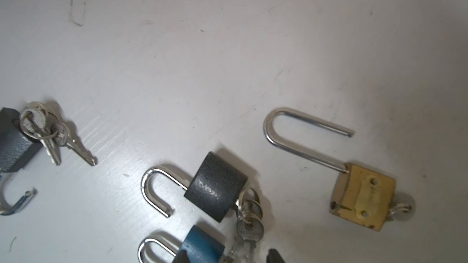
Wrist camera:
In a mirror-image copy of the picture, is the brass padlock near (366,203) farther left than the blue padlock near (203,249)?
yes

Seen from behind a backlit sign showing this photo, does the silver key near (33,120) appear to the right or left of the brass padlock near (366,203)?
right

The arm nudges the silver key near (33,120) directly toward the blue padlock near (203,249). In which image direction does the silver key near (33,120) move, left or right?
right

